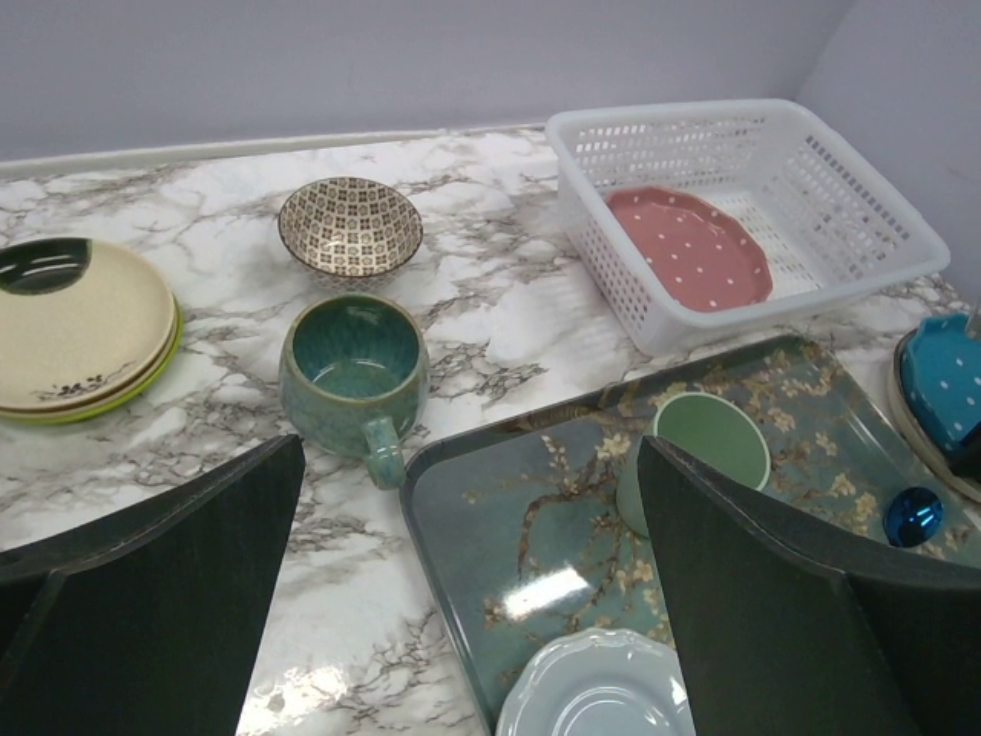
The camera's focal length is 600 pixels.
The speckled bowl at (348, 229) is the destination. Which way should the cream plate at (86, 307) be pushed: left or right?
Right

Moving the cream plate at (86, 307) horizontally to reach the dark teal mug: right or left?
Right

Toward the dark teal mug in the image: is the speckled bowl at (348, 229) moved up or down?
Down

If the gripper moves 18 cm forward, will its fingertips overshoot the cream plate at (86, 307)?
Nope

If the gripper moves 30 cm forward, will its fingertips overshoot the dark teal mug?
Yep

